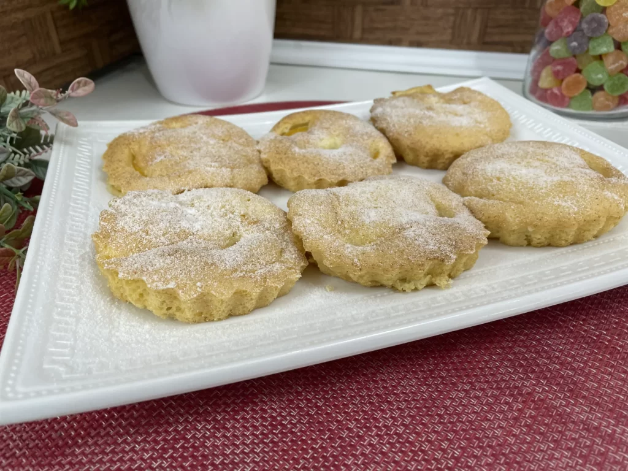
Operator: How much does the golden baked tartlet at x=198, y=252 measure along its longest side? Tell me briefly.
Robot: I'd put the golden baked tartlet at x=198, y=252 at 9.8 cm.
